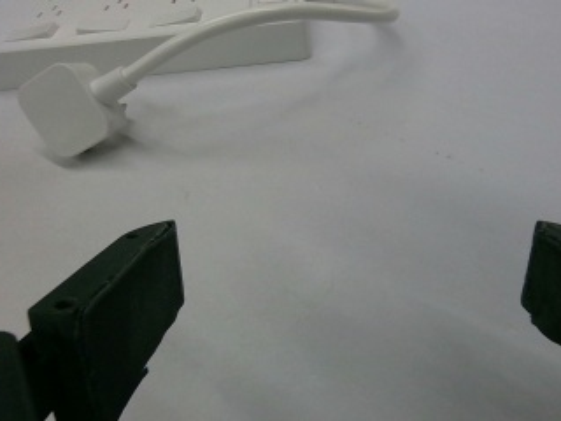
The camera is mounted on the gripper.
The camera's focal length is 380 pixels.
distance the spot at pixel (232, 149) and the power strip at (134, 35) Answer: 100 mm
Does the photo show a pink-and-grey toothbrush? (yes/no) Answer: No
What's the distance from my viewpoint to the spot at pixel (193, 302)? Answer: 137 mm
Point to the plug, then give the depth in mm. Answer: (69, 106), 180 mm
